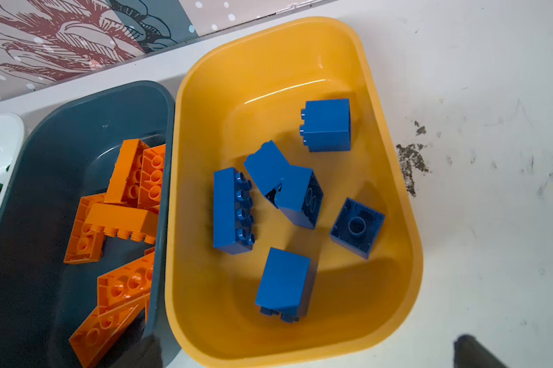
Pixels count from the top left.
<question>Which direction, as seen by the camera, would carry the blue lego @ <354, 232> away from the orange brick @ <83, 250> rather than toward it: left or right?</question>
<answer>right</answer>
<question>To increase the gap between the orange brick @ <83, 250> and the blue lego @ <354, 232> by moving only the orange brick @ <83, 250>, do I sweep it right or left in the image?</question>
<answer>left</answer>
